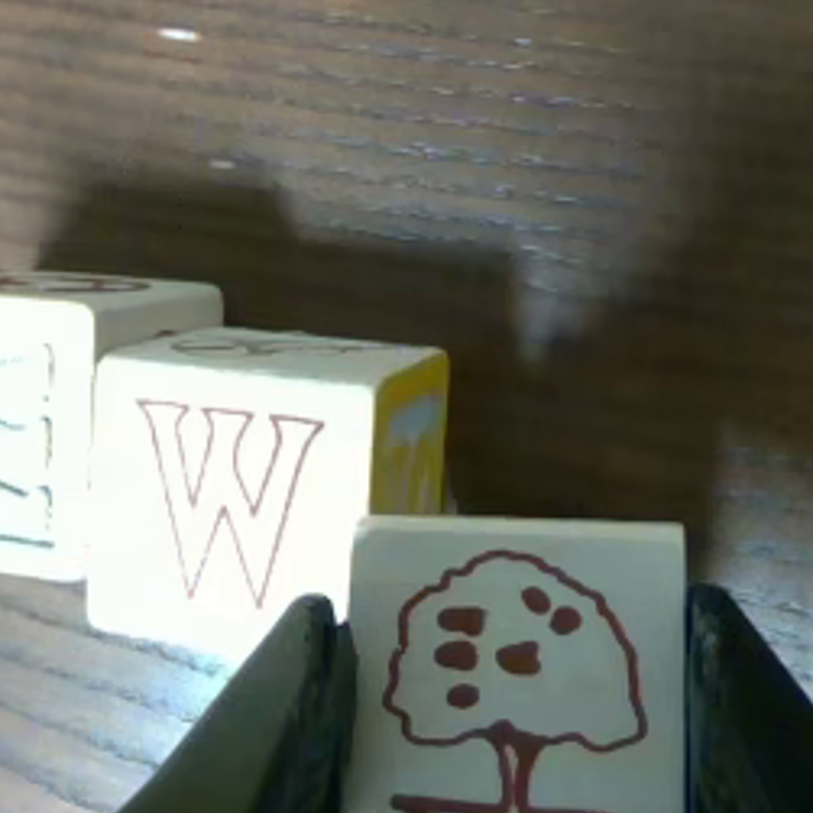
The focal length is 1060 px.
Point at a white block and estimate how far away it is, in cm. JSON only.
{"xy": [270, 432], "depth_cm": 10.4}
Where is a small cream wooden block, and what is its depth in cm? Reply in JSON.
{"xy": [516, 613], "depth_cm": 8.9}
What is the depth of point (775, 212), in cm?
12.2
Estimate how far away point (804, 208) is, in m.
0.12
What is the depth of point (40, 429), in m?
0.11
